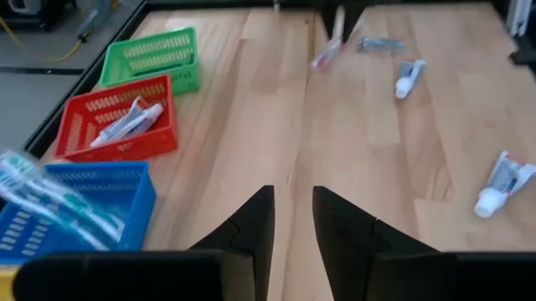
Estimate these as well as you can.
If horizontal pixel positions are counted from the image's right edge, is the tube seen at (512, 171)'s value larger or smaller than the gripper's? Answer: smaller
If the gripper must move toward the tube, should it shift left or right in the camera image? Answer: right
